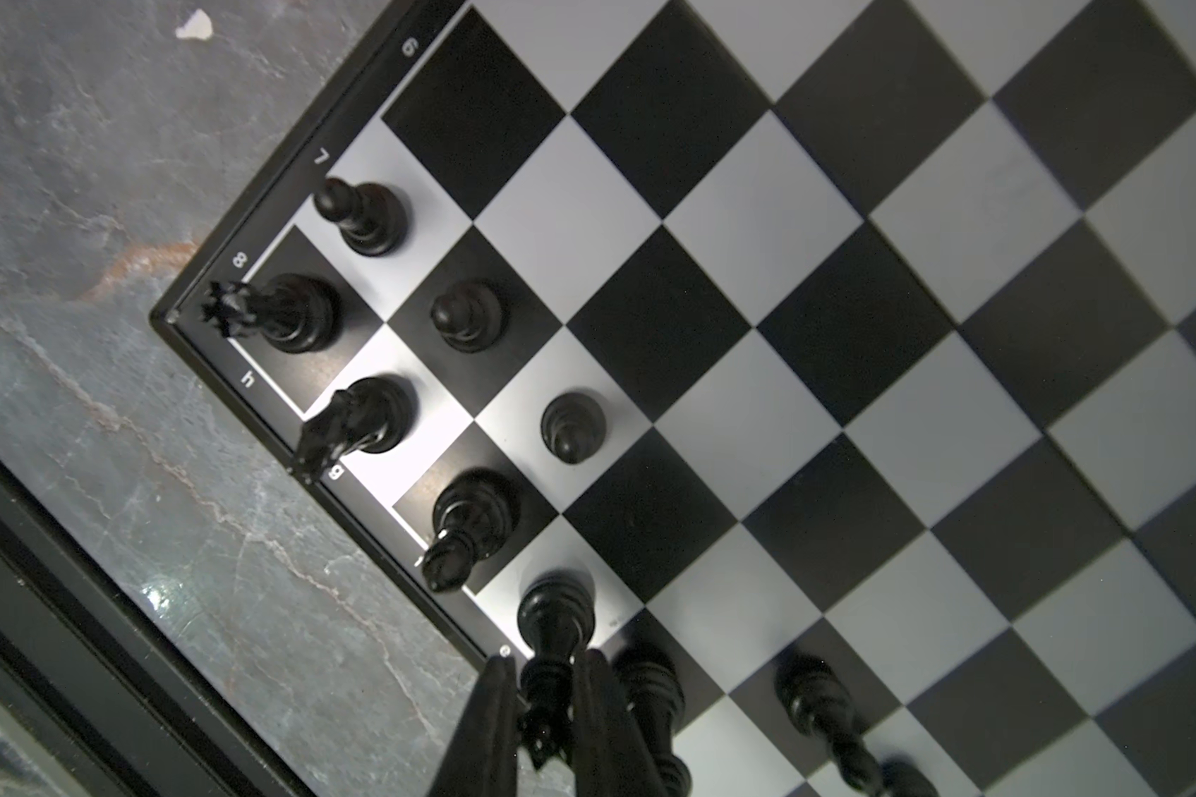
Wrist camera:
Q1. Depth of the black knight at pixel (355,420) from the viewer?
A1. 10.1cm

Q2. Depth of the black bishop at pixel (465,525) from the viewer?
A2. 10.6cm

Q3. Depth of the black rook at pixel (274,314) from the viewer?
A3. 10.4cm

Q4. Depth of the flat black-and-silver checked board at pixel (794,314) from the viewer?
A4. 11.0cm

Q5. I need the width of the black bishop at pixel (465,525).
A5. 1.8cm

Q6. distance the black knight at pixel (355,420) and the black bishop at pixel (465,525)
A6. 3.2cm

